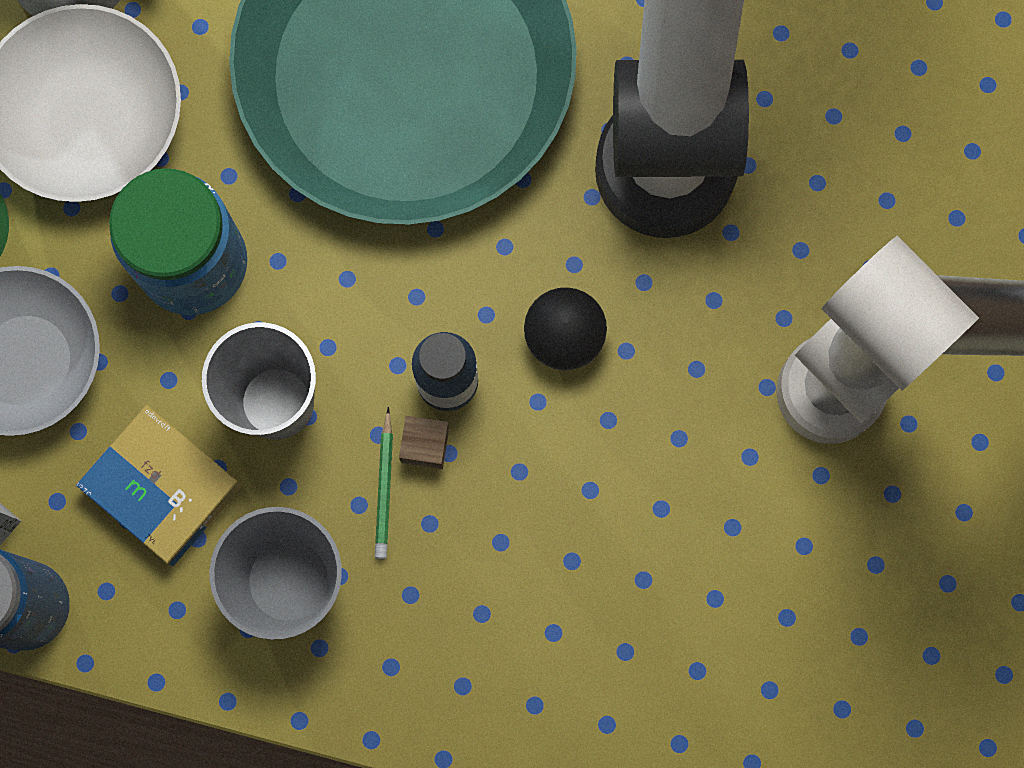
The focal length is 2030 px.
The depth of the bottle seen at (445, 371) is 1.3 m.
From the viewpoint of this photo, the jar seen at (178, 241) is 1.3 m away.
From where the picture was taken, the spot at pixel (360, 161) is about 1.4 m away.
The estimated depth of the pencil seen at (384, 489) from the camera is 1.4 m.
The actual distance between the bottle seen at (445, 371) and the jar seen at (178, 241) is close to 0.2 m.
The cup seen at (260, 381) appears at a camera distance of 1.4 m.
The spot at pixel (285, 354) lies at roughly 1.4 m from the camera.
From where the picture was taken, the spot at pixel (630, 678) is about 1.4 m away.
